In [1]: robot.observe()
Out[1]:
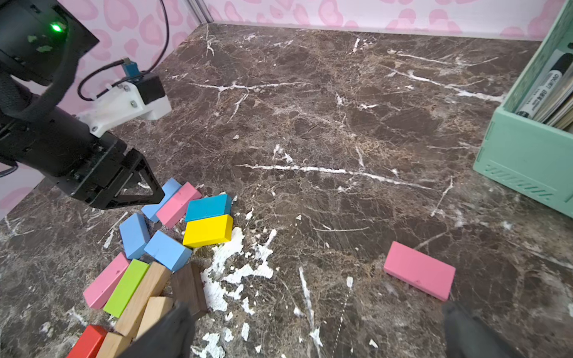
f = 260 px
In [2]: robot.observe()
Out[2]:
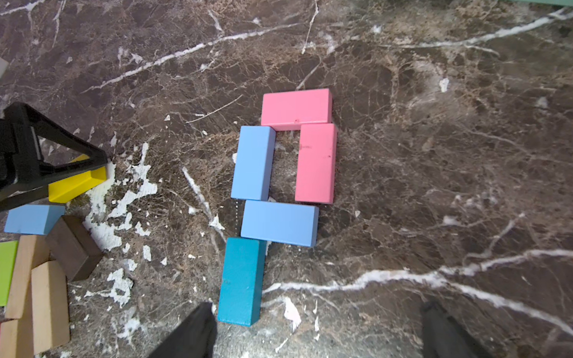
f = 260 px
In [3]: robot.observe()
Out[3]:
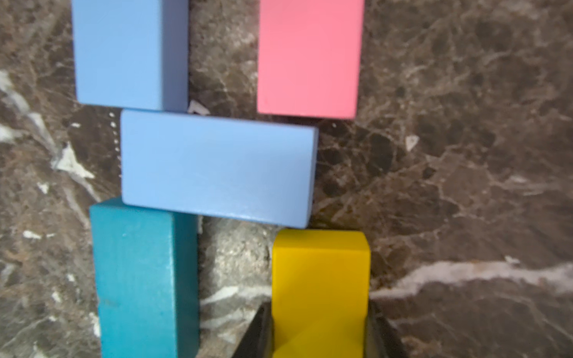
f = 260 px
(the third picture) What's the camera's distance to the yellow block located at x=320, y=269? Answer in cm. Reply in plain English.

From where the picture was taken, the yellow block located at x=320, y=269 is about 8.1 cm away.

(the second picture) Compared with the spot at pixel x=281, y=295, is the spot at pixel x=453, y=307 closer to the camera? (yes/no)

yes

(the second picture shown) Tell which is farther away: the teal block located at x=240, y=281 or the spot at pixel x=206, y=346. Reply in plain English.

Comparing the spot at pixel x=206, y=346 and the teal block located at x=240, y=281, the more distant object is the teal block located at x=240, y=281.

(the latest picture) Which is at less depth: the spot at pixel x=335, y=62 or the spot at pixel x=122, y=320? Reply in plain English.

Of the spot at pixel x=335, y=62 and the spot at pixel x=122, y=320, the shallower in depth is the spot at pixel x=335, y=62.

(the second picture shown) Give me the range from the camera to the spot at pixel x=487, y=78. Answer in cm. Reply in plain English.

The spot at pixel x=487, y=78 has a depth from the camera of 18.3 cm.

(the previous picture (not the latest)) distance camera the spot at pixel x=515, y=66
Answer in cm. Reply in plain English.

Looking through the camera, the spot at pixel x=515, y=66 is about 17.7 cm away.

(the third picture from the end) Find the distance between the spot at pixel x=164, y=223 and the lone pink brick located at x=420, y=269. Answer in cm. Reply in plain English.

As the crow flies, the spot at pixel x=164, y=223 to the lone pink brick located at x=420, y=269 is 33.2 cm.

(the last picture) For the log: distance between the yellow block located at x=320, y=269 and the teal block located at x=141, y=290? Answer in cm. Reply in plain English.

distance from the yellow block located at x=320, y=269 to the teal block located at x=141, y=290 is roughly 6.3 cm

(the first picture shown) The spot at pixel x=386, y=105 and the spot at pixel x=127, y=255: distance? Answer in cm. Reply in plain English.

Measured in 3D, the distance from the spot at pixel x=386, y=105 to the spot at pixel x=127, y=255 is 41.2 cm.

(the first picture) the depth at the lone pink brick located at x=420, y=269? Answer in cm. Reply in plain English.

The depth of the lone pink brick located at x=420, y=269 is 23.9 cm.

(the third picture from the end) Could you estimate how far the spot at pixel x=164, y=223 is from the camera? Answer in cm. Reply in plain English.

The spot at pixel x=164, y=223 lies at roughly 38.7 cm from the camera.

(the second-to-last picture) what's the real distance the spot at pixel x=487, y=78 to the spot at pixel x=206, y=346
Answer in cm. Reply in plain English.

In the real scene, the spot at pixel x=487, y=78 and the spot at pixel x=206, y=346 are separated by 24.1 cm, point to point.

